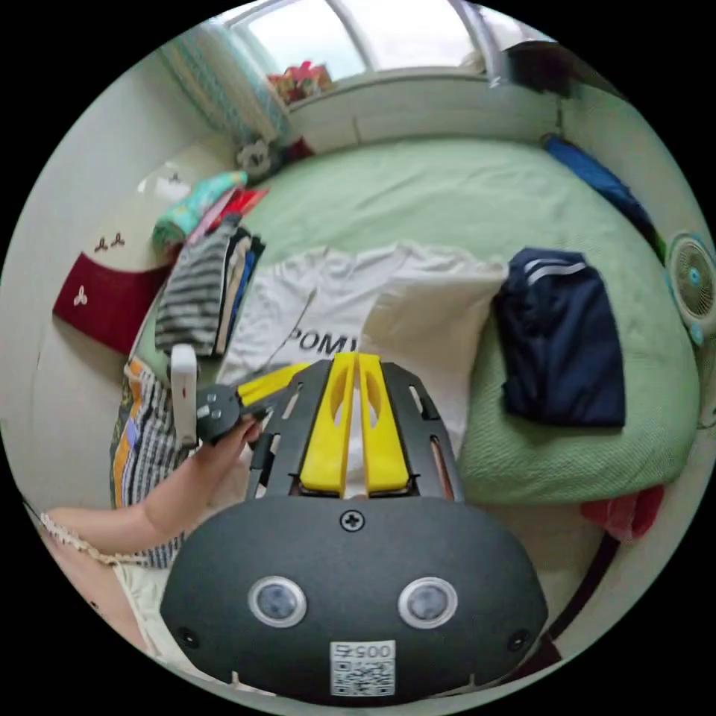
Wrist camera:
- How far back from the lens is point (528, 456)? A rough figure will do.
- 8 inches or so.
- Estimate how far from the lens point (180, 327) is. A rough figure will do.
- Somewhere near 15 inches.
- From this vantage point, how far off is point (262, 358)? A rough figure will do.
- 16 inches or so.
- Find how much deeper point (330, 325) is than point (380, 465) in this image. A rough figure will do.
- 12 inches more distance.
- So how far away from us is point (322, 241) in this picture? A rough figure will do.
- Somewhere near 19 inches.
- Distance of point (387, 249) from the lens? A rough figure will do.
- I'd estimate 15 inches.
- Using depth, how far is point (262, 358) from point (528, 456)? A rough figure will do.
- ~19 inches
